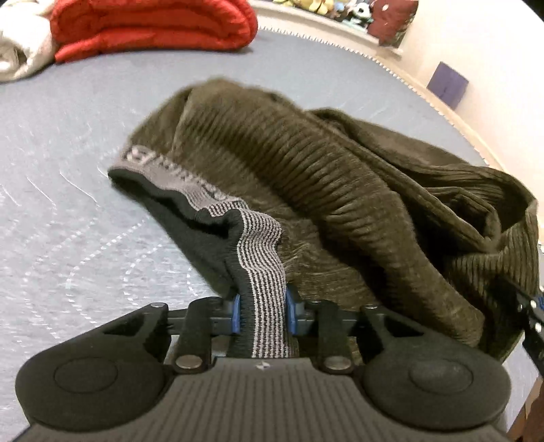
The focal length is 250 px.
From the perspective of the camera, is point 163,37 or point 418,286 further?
point 163,37

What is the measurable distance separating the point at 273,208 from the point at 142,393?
186mm

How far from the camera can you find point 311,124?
0.22 metres

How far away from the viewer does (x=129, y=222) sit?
0.708 feet

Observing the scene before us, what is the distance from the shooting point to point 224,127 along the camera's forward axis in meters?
0.22

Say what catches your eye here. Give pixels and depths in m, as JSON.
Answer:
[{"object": "pants", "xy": [306, 177], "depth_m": 0.209}, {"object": "bed", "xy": [68, 203], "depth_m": 0.207}]

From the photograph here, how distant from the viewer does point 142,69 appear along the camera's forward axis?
439 millimetres

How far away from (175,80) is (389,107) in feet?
1.91

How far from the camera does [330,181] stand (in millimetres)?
201

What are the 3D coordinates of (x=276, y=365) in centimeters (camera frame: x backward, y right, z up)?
(-6.0, 0.3, -3.8)

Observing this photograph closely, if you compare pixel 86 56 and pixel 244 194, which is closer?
pixel 244 194

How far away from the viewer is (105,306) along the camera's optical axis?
6.46 inches

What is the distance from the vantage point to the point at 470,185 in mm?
214

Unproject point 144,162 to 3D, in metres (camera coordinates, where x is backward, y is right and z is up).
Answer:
(-0.206, -0.109, 0.057)

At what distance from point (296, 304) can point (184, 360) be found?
0.06 metres

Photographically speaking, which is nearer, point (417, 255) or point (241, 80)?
point (417, 255)

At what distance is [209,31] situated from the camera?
540mm

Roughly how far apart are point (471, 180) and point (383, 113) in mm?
429
